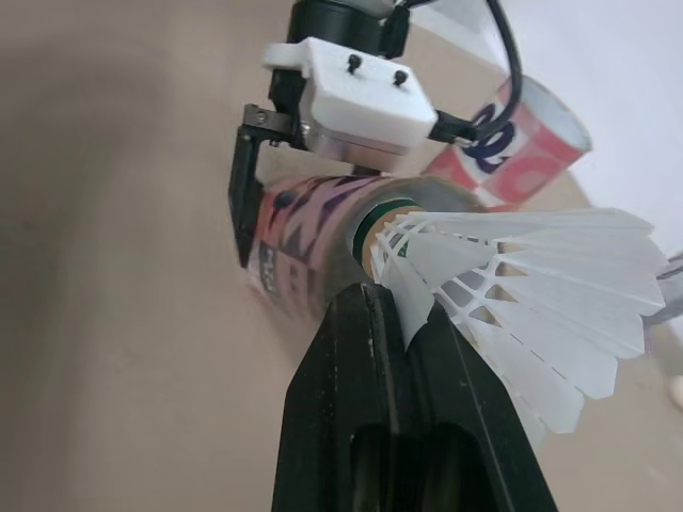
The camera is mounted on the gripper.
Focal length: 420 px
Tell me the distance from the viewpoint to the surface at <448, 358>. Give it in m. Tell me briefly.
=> From where the picture was taken, the surface at <448, 358> is about 0.07 m away.
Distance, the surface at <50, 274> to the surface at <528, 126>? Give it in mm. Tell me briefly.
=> A string stretched from the surface at <50, 274> to the surface at <528, 126> would measure 260 mm.
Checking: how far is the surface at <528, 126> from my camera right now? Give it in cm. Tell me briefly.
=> Measured from the camera, the surface at <528, 126> is 23 cm away.
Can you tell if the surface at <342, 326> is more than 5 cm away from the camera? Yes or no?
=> Yes.
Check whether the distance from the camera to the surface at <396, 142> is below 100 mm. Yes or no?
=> No.
